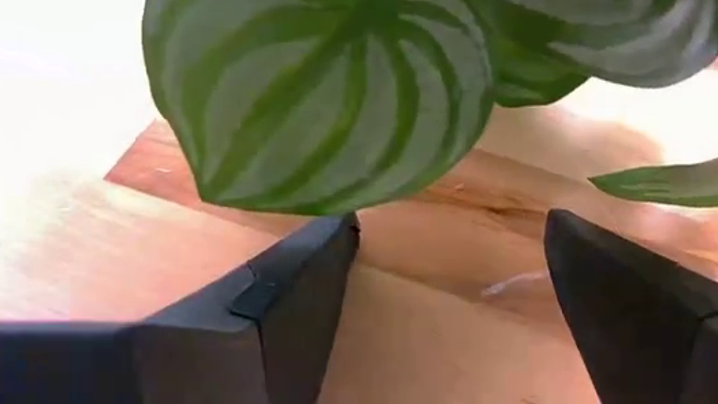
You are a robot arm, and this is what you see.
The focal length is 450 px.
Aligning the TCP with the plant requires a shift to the left.
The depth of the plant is 6.6 cm.
